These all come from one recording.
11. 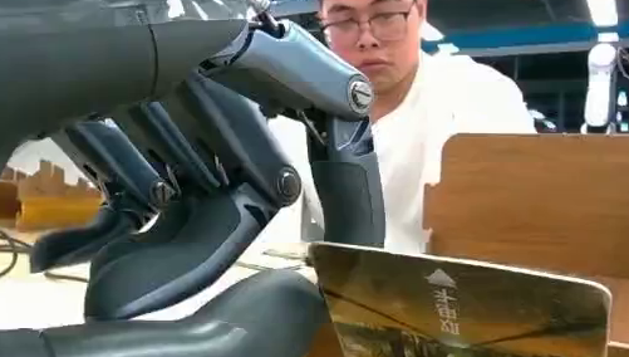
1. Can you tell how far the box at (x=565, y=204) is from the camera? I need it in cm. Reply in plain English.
I'd say 23.6 centimeters.
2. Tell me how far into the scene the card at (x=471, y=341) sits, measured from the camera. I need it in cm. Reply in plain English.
Approximately 10.0 centimeters.
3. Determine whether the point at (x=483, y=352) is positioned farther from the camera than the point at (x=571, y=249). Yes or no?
no
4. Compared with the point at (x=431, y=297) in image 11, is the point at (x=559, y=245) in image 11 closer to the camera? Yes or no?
no
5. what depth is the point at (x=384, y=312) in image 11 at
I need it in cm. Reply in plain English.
Maybe 10.8 centimeters.
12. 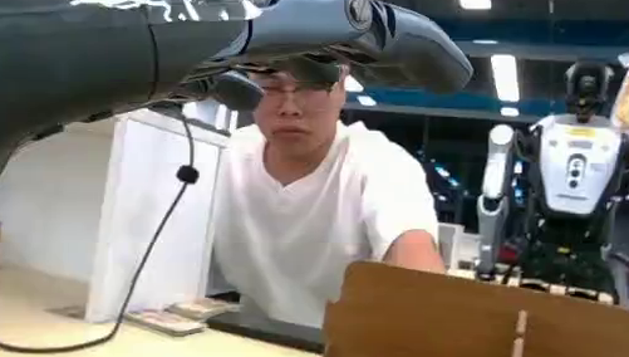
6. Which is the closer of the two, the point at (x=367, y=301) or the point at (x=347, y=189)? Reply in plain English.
the point at (x=367, y=301)
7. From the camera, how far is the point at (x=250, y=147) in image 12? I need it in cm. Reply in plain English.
The depth is 101.2 centimeters.
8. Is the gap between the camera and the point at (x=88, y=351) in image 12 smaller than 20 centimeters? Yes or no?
no
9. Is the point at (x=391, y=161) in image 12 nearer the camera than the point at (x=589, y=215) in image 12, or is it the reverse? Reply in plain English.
The point at (x=391, y=161) in image 12.
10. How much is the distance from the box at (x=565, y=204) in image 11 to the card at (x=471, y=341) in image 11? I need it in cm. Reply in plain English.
About 16.0 centimeters.
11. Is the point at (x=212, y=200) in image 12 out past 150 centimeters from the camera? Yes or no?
no
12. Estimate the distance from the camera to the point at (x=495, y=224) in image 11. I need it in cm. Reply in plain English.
The point at (x=495, y=224) in image 11 sits about 25.1 centimeters away.
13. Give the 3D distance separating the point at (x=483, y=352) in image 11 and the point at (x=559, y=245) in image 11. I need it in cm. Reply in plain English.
The distance is about 15.8 centimeters.
